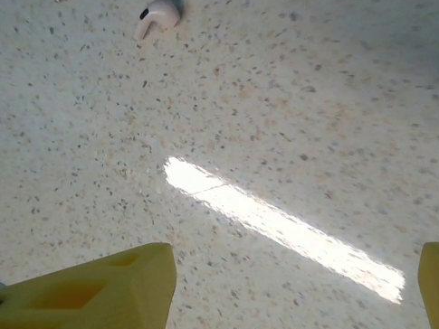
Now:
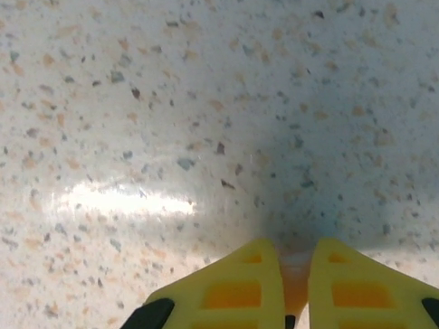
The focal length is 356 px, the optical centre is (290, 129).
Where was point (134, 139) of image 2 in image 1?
[423, 118]
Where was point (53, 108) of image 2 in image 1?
[392, 91]
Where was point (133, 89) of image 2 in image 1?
[435, 95]
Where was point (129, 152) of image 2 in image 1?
[417, 124]
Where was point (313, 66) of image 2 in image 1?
out of view
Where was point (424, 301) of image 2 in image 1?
on the gripper
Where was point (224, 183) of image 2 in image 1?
out of view
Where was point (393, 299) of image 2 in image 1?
on the gripper
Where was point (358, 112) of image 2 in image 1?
out of view
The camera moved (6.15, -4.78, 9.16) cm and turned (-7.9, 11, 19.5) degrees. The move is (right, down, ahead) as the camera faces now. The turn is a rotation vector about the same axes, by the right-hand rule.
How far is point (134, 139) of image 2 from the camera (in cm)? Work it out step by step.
Same point in image 1: (423, 118)
Lens distortion: small
Without the rotation = (423, 118) rotated by (7.9, -11, -19.5) degrees = (334, 39)
Shift in x = 334 − 134 = 200 px
Pixels from centre = 334 − 290 = 44 px
Depth = (focal length × move right − pixels from centre × move ahead) / shift = (356 × 6.15 − 44 × 9.16) / 200 = (2189.4 − 403.04) / 200 = 1786.36 / 200 = 8.9 cm
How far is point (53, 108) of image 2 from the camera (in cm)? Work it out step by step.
Same point in image 1: (392, 91)
Lens distortion: small
Without the rotation = (392, 91) rotated by (7.9, -11, -19.5) degrees = (298, 22)
Shift in x = 298 − 53 = 245 px
Pixels from centre = 298 − 290 = 8 px
Depth = (focal length × move right − pixels from centre × move ahead) / shift = (356 × 6.15 − 8 × 9.16) / 245 = (2189.4 − 73.28) / 245 = 2116.12 / 245 = 8.6 cm
